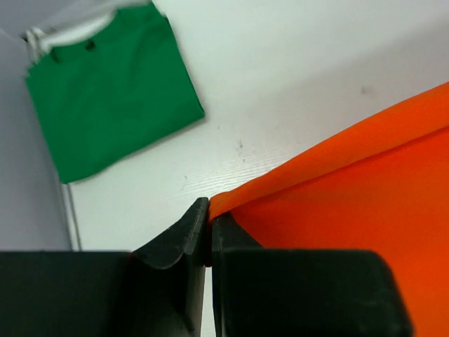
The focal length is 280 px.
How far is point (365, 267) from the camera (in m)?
0.03
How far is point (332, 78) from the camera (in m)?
0.40
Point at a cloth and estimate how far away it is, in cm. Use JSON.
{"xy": [114, 91], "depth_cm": 42.6}
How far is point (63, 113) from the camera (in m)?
0.42
